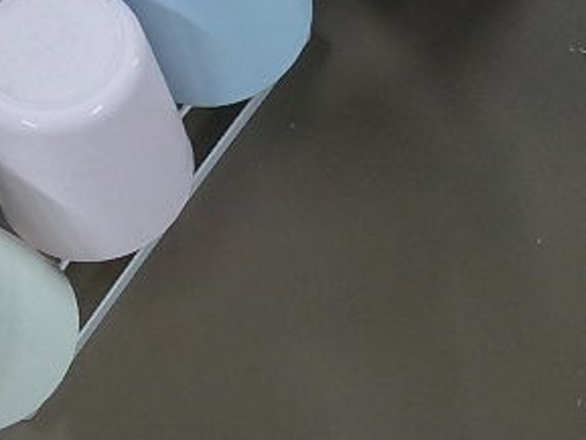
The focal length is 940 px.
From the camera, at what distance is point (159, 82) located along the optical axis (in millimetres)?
307

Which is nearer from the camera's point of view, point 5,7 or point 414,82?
point 5,7

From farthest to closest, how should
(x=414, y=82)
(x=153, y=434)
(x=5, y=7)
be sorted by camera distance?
1. (x=414, y=82)
2. (x=153, y=434)
3. (x=5, y=7)

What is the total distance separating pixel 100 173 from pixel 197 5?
63mm

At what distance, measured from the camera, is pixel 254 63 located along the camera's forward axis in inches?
13.47

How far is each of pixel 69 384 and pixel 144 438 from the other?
4.2cm

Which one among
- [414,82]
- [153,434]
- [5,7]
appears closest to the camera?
[5,7]

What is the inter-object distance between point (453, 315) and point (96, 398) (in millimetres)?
165

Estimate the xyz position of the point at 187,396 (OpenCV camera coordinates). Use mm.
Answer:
(-47, 79, 420)

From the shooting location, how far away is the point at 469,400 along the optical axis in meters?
0.42

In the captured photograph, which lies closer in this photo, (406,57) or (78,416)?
(78,416)

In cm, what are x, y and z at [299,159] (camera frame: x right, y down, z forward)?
(0.3, -2.8, 44.1)

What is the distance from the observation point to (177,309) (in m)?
0.43

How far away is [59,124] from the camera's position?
278 millimetres

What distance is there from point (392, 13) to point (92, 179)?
20.8cm

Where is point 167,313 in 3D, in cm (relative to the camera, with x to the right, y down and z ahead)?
(-5.7, 4.3, 42.8)

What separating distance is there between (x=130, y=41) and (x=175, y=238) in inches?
6.29

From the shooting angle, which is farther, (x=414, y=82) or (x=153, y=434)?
(x=414, y=82)

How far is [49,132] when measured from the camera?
279 mm

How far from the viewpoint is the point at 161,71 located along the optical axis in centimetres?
31.5

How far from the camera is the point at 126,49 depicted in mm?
286

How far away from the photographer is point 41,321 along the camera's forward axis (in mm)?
316

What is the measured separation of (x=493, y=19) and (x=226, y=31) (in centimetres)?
17.8
